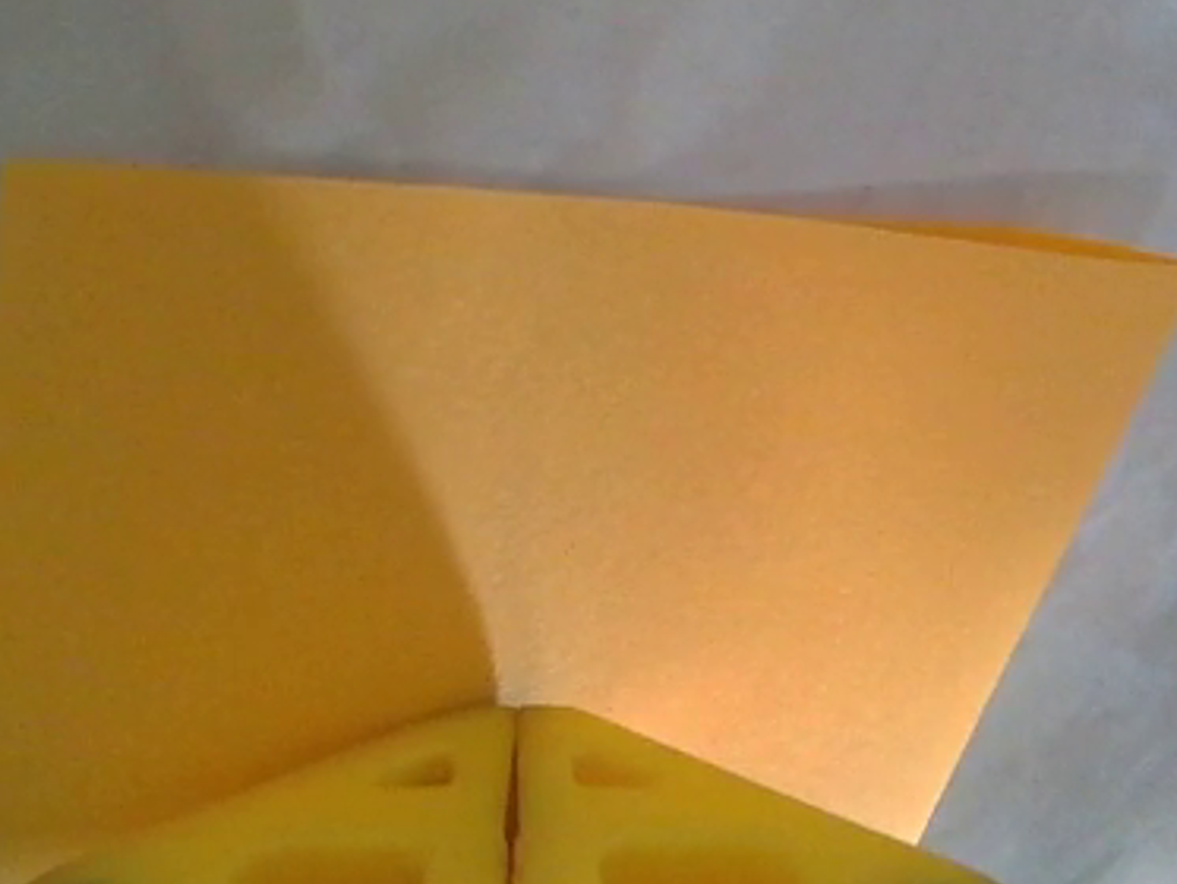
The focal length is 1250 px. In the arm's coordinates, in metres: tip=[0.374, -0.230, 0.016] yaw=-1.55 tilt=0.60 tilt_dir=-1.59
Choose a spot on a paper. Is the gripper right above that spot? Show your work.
Paper: at (351, 459)
Going straight down, the gripper lands at: (505, 757)
Error right in the image: about -0.011 m
Error up in the image: about 0.032 m
Image right, in the arm's axes = (cos(yaw), sin(yaw)) = (cos(-1.55), sin(-1.55)) = (0.021, -1.000)
Image up, in the arm's axes = (-sin(yaw), cos(yaw)) = (1.000, 0.021)
Move = error right * image right + error up * image up = -0.011 * (0.021, -1.000) + 0.032 * (1.000, 0.021) = (0.032, 0.012) m
New position = tip + move = (0.374, -0.230) + (0.032, 0.012) = (0.406, -0.218) m
Distance to move = sqrt(0.032^2 + 0.012^2) = 0.034 m
Lined up (within 0.02 m)? 0.034 >= 0.02, so no
